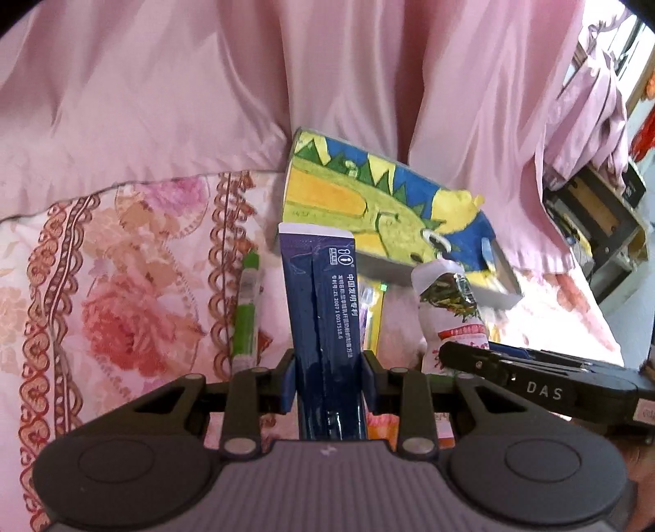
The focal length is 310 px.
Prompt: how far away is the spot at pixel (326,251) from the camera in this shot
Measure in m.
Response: 0.16 m.

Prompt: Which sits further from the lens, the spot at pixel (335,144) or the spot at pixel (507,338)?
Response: The spot at pixel (335,144).

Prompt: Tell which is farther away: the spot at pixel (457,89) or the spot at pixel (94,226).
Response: The spot at pixel (457,89).

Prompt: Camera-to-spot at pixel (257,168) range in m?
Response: 0.36 m.

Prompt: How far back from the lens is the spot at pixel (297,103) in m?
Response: 0.39 m.

